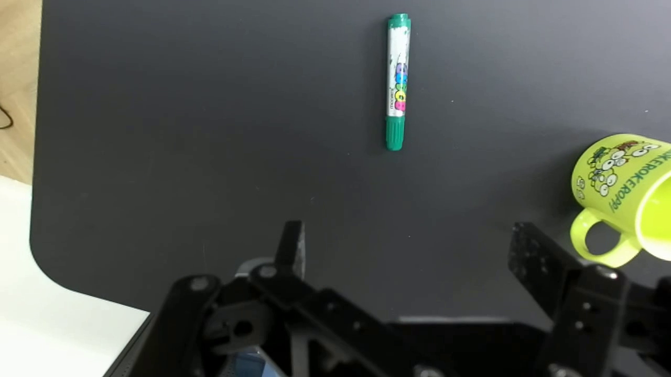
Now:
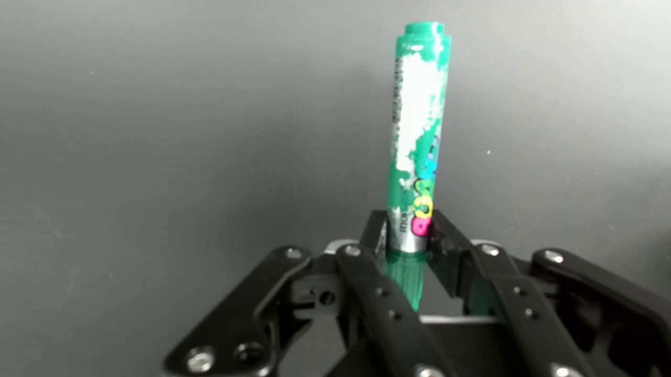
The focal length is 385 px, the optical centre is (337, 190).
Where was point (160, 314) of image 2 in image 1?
[252, 166]
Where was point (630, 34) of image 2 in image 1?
[542, 47]
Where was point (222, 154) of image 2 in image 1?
[304, 78]
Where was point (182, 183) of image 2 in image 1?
[279, 92]
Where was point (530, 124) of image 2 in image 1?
[478, 89]
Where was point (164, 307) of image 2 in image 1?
[256, 162]
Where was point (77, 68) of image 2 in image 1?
[232, 16]
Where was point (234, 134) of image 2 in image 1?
[313, 68]
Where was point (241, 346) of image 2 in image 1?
on the gripper
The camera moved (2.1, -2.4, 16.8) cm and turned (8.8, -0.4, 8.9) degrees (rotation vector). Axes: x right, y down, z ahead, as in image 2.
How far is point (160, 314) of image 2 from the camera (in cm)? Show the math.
Match in image 1: (252, 166)
Lens distortion: small
Corrected for the turn = (252, 166) rotated by (-8.8, 0.4, -8.9) degrees = (256, 238)
Disparity in x = 256 - 160 = 96 px
Pixels from centre = 256 - 337 = -81 px
Depth = (focal length * move right - pixels from centre * move ahead) / disparity = (385 * 2.1 - (-81) * 16.8) / 96 = (808.5 - (-1360.8)) / 96 = 2169.3 / 96 = 22.6 cm
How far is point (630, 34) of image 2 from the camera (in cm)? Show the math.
Match in image 1: (542, 47)
Lens distortion: small
Corrected for the turn = (542, 47) rotated by (-8.8, 0.4, -8.9) degrees = (516, 82)
Disparity in x = 516 - 630 = -114 px
Pixels from centre = 516 - 337 = 179 px
Depth = (focal length * move right - pixels from centre * move ahead) / disparity = (385 * 2.1 - 179 * 16.8) / (-114) = (808.5 - 3007.2) / (-114) = -2198.7 / (-114) = 19.3 cm
